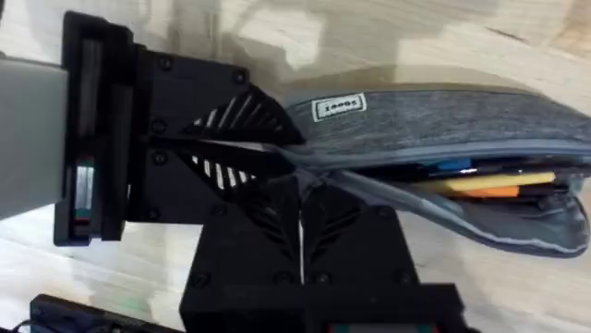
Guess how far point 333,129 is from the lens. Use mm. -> 220mm
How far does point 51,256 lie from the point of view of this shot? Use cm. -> 35.7cm
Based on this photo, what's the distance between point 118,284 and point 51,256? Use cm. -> 7.5cm
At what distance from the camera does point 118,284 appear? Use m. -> 0.363m
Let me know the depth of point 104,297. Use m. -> 0.371m
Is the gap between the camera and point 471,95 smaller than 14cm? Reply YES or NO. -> NO
